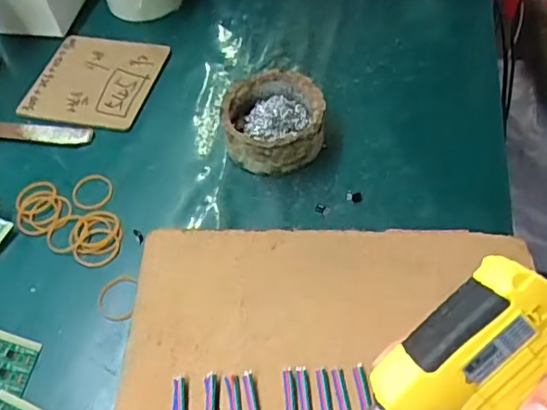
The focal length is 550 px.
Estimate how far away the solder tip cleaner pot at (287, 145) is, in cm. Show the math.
Opposite edges: (221, 121), (324, 121)
Real size ≈ 8.5 cm
Size in the image = 324 - 221 = 103 px
Depth = focal length × real size / size in the image = 550 × 8.5 / 103 = 45.4 cm
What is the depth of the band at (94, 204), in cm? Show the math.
Opposite edges: (72, 192), (113, 192)
Real size ≈ 3.3 cm
Size in the image = 113 - 72 = 41 px
Depth = focal length × real size / size in the image = 550 × 3.3 / 41 = 44.3 cm
